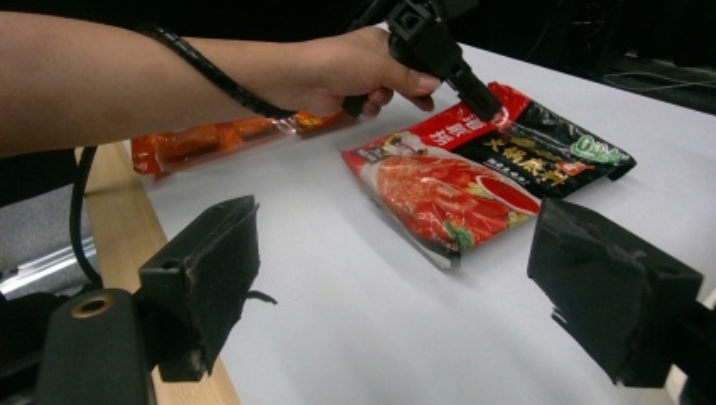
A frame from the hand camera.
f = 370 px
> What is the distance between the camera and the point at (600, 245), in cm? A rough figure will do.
About 7 centimetres.
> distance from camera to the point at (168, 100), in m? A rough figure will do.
Somewhere near 0.29 metres.
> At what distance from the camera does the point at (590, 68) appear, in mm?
I'd estimate 1592 millimetres.
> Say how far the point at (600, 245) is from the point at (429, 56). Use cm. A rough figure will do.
My estimate is 27 centimetres.
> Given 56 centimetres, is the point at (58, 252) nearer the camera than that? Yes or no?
no
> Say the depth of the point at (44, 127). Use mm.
Somewhere near 274 millimetres.
